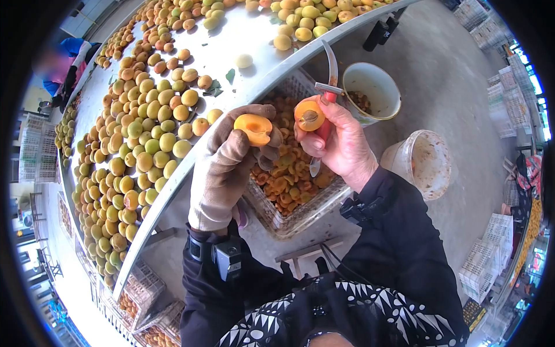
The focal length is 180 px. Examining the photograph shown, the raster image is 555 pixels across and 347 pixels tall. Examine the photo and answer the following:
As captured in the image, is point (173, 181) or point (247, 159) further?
point (173, 181)

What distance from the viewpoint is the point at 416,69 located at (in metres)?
0.714

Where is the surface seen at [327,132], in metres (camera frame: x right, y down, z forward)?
(0.069, -0.058, 0.239)

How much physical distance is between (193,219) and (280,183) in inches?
17.38

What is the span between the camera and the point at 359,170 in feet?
0.759

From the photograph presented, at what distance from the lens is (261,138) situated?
0.592 feet

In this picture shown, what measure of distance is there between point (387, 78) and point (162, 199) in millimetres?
744

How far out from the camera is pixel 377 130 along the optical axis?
69.2 cm

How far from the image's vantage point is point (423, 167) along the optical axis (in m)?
0.624

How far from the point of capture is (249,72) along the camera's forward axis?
0.350 meters

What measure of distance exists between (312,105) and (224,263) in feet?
0.747

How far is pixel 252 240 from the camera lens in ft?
2.297

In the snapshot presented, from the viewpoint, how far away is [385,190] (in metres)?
0.226

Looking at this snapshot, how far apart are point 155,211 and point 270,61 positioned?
401mm

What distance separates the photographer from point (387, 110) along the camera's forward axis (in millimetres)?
555

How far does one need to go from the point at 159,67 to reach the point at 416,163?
1.049 m

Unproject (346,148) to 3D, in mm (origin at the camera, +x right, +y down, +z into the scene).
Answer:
(90, -34, 221)

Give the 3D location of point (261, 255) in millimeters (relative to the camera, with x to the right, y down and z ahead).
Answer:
(-72, 345, 700)

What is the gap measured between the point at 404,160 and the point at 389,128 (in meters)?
0.289
